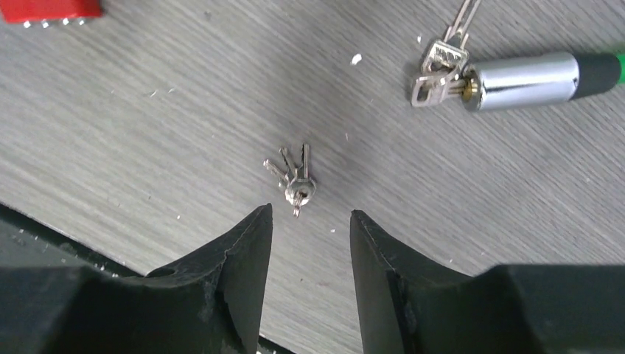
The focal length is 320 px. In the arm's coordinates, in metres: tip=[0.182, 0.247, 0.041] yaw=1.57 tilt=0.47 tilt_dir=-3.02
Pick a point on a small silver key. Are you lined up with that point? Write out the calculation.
Small silver key: at (295, 181)
Where the gripper would land: (312, 185)
Error right in the image ~ -0.009 m
Error up in the image ~ 0.003 m
Image right, in the arm's axes = (cos(yaw), sin(yaw)) = (cos(1.57), sin(1.57)) = (0.001, 1.000)
Image up, in the arm's axes = (-sin(yaw), cos(yaw)) = (-1.000, 0.001)
Move = error right * image right + error up * image up = -0.009 * (0.001, 1.000) + 0.003 * (-1.000, 0.001) = (-0.003, -0.009) m
Goal = tip + move = (0.182, 0.247) + (-0.003, -0.009) = (0.179, 0.238) m
Distance to move = sqrt((-0.003)**2 + (-0.009)**2) = 0.009 m
Lined up (within 0.02 m)? 0.009 < 0.02, so yes
